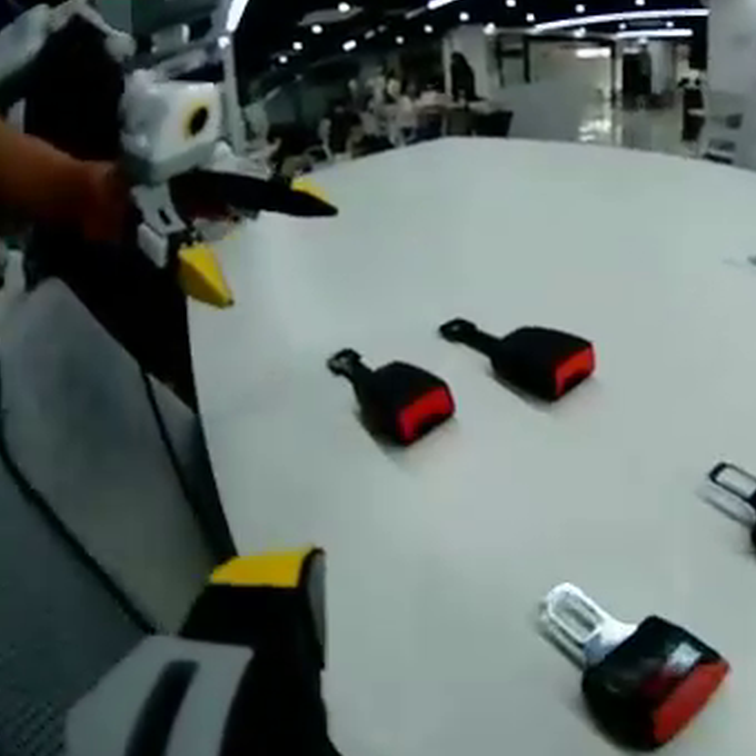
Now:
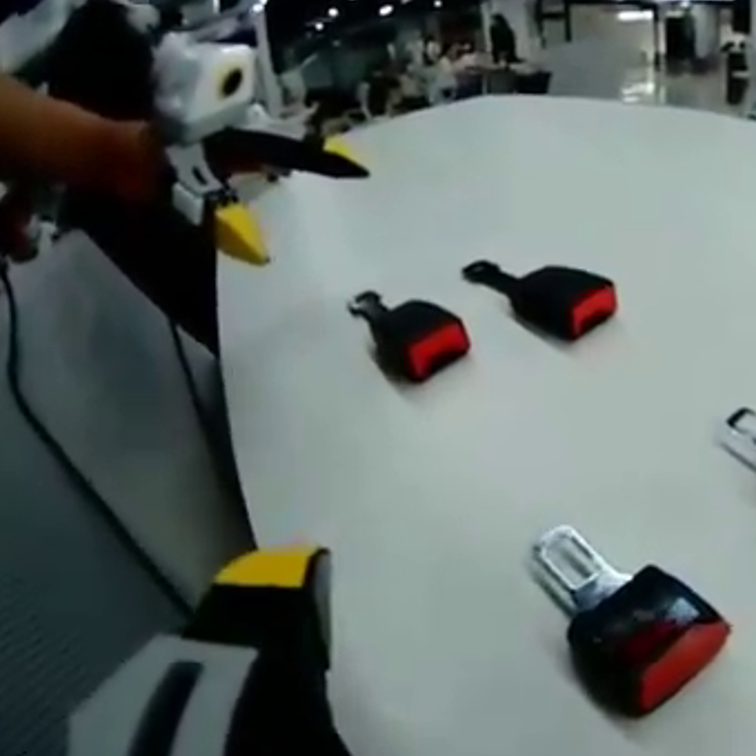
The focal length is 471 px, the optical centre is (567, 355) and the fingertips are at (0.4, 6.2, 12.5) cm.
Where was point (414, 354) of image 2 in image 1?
[402, 418]
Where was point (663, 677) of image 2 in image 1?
[672, 714]
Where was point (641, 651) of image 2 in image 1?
[651, 693]
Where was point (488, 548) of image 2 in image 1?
[494, 608]
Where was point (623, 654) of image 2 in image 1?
[636, 696]
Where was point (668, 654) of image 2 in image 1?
[675, 694]
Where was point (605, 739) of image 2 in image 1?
out of view
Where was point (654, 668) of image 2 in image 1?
[664, 706]
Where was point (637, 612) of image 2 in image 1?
[644, 659]
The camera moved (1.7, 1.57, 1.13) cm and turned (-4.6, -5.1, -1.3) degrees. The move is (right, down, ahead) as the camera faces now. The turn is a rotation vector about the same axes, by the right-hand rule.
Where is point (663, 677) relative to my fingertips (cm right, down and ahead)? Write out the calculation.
In image 1: (672, 714)
Lens distortion: too large to triangulate
Estimated depth ≈ 13.3 cm
Right of the camera ≈ 3.3 cm
Down from the camera ≈ 11.1 cm
From the fingertips = (right, down, depth) − fingertips = (3.3, 11.1, 13.3) − (0.4, 6.2, 12.5) = (2.9, 4.9, 0.8) cm
Between the fingers? no
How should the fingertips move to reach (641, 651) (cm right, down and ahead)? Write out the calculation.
In image 1: (651, 693)
Lens distortion: too large to triangulate
Estimated depth ≈ 13.8 cm
Right of the camera ≈ 2.5 cm
Down from the camera ≈ 10.2 cm
From the fingertips = (right, down, depth) − fingertips = (2.5, 10.2, 13.8) − (0.4, 6.2, 12.5) = (2.1, 4.0, 1.3) cm
Between the fingers? no
